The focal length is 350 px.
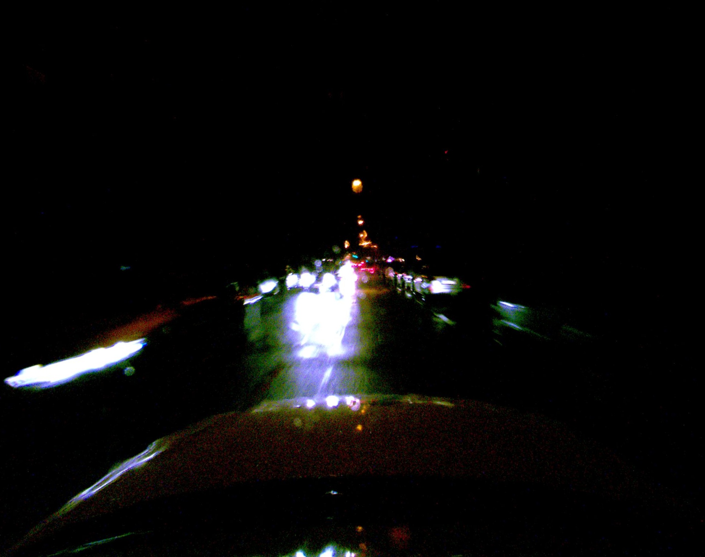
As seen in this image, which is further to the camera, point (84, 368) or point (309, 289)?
point (309, 289)

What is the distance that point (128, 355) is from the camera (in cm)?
368

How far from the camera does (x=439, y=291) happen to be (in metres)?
13.5

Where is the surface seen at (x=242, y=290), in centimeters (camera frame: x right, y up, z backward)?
(-207, -21, -676)

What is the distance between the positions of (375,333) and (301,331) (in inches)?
68.4

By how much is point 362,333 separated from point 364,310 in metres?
3.66

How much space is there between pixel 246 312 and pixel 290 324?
266 centimetres

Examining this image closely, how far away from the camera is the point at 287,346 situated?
677 cm

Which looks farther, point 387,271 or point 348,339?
point 387,271

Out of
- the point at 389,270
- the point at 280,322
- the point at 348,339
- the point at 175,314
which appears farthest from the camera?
the point at 389,270

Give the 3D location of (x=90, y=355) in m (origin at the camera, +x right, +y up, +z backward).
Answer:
(-2.55, -0.74, -3.57)

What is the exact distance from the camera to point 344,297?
16836 mm

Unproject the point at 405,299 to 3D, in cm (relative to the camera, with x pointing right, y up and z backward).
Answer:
(230, -90, -1526)

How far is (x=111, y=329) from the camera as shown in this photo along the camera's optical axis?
12.7ft

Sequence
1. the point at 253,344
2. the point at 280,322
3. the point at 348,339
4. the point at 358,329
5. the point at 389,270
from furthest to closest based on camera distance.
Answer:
the point at 389,270 > the point at 280,322 > the point at 358,329 > the point at 348,339 > the point at 253,344

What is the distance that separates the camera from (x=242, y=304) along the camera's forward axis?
21.3 feet

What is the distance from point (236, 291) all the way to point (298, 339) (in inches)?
65.9

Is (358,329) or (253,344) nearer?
(253,344)

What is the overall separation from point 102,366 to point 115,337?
0.29 m

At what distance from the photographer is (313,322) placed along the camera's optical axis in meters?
9.25

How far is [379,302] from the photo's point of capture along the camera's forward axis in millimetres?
14381

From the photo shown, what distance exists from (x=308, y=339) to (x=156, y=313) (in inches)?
134

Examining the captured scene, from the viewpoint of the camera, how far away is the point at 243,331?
22.0 feet
